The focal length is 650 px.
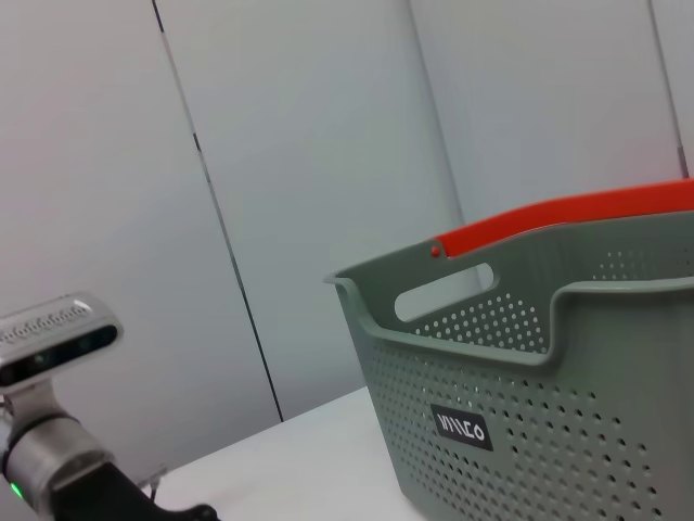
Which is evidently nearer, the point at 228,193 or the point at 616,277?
the point at 616,277

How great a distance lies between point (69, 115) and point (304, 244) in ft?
1.08

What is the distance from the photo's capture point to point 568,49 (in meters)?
0.65

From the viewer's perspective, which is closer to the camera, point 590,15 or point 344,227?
point 590,15

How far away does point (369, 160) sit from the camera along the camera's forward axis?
35.71 inches

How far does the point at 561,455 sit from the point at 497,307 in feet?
1.00

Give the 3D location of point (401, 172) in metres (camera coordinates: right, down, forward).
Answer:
(0.067, -0.126, 0.921)

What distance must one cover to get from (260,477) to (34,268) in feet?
1.29

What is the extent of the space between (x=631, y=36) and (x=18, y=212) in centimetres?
69.1

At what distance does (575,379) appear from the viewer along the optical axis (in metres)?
0.29

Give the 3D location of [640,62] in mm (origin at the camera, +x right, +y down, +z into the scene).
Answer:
(247, -173, 574)

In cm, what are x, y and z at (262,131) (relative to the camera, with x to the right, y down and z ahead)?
(-11.9, -17.1, 86.4)

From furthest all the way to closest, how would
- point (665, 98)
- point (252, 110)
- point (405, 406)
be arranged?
point (252, 110) → point (665, 98) → point (405, 406)

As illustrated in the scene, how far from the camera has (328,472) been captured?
0.61m

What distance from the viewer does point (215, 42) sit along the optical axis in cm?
83.8

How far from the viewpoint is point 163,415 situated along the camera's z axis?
0.86 m

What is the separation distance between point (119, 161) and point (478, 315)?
49.0cm

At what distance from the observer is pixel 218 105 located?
846 mm

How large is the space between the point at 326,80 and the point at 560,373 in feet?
2.18

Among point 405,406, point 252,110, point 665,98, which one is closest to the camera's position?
point 405,406

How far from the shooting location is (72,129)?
802mm

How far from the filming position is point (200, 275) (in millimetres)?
859

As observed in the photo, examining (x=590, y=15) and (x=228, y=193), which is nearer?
(x=590, y=15)
